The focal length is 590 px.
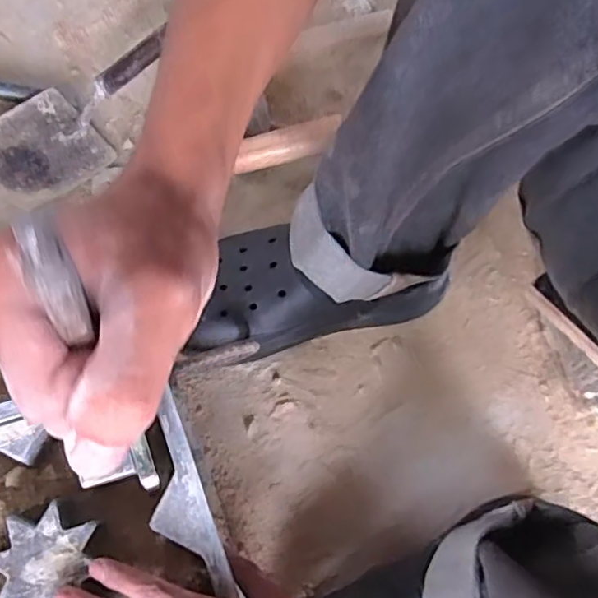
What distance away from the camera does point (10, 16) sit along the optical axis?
27.19 inches

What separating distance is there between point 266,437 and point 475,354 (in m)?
0.219

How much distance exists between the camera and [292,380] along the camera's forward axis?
56.6cm

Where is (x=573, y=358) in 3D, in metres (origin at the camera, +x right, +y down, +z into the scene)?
(0.243, 0.058, 0.602)

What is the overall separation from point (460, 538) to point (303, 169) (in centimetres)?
40.2

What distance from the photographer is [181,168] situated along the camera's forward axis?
20.4cm

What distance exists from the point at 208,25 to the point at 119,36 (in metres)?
0.577

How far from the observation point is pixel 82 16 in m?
0.721

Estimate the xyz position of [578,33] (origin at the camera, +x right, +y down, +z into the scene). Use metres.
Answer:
(0.099, -0.098, 0.250)

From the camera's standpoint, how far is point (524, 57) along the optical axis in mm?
272

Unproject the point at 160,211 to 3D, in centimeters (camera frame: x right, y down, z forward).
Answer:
(-4.6, -2.7, 18.4)

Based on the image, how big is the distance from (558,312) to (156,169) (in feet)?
1.470

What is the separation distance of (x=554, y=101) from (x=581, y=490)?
0.418m

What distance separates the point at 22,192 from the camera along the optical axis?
1.854 ft

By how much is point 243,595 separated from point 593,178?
0.326m

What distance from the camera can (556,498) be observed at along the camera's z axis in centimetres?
56.6

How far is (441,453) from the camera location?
22.11 inches

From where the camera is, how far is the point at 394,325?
59.9 cm
